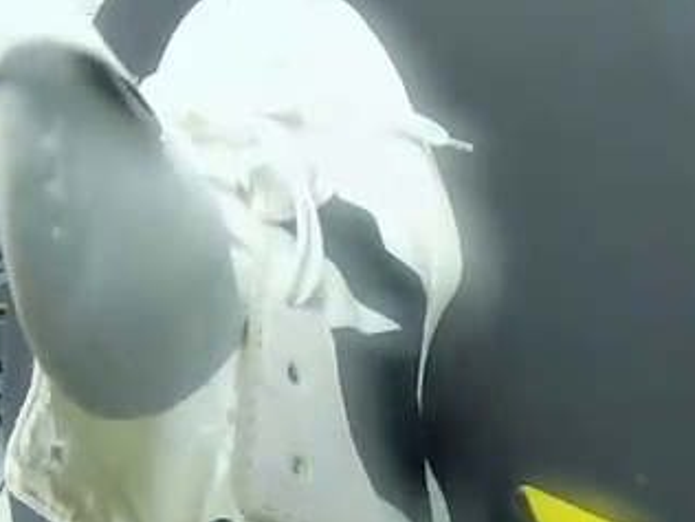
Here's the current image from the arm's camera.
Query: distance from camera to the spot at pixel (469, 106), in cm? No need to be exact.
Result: 19
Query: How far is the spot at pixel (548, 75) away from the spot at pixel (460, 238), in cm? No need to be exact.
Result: 9
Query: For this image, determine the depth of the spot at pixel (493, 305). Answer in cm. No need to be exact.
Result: 17
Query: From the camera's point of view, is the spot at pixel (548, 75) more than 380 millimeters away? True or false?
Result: false
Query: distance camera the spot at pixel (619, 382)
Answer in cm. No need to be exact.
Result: 15
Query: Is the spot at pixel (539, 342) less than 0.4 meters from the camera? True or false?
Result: true
